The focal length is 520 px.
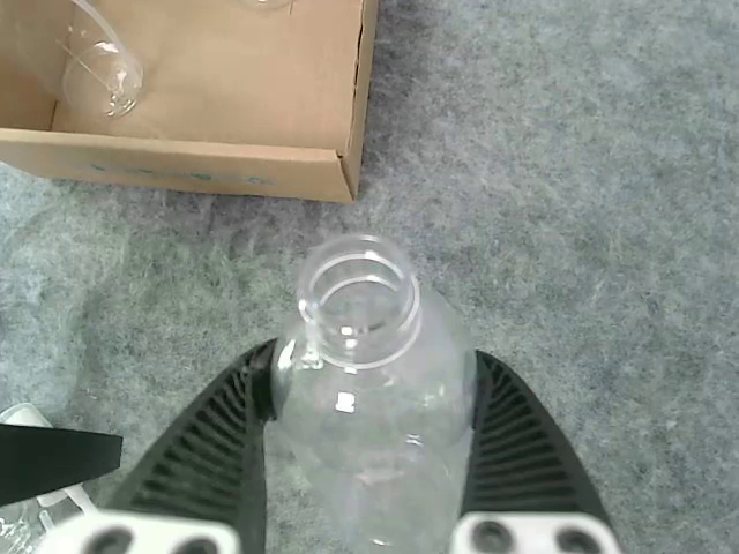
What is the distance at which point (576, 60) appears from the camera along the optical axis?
0.251m

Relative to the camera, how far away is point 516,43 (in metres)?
0.255

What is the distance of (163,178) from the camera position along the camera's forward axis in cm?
22.8

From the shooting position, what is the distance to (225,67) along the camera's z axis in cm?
26.0

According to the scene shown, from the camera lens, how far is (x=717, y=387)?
21.7 cm

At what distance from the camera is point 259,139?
9.85 inches

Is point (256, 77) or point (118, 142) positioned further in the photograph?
point (256, 77)

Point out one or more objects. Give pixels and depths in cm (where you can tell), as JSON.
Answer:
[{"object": "cardboard box", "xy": [209, 162], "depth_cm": 20.0}, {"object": "upright clear bottle", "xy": [372, 433]}]

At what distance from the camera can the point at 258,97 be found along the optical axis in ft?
0.837

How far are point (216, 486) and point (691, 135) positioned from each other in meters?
0.250

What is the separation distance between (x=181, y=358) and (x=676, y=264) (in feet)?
0.728

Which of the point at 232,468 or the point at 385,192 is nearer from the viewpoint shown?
the point at 232,468

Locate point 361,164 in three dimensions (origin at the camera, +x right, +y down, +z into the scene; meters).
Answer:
(-0.009, -0.054, 0.247)

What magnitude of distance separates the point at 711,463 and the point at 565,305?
85 millimetres

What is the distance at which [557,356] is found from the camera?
0.734 ft

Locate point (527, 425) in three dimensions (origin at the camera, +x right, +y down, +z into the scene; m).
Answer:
(0.029, 0.029, 0.103)

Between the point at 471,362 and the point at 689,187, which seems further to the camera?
the point at 689,187

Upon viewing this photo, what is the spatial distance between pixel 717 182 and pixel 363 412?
207 mm
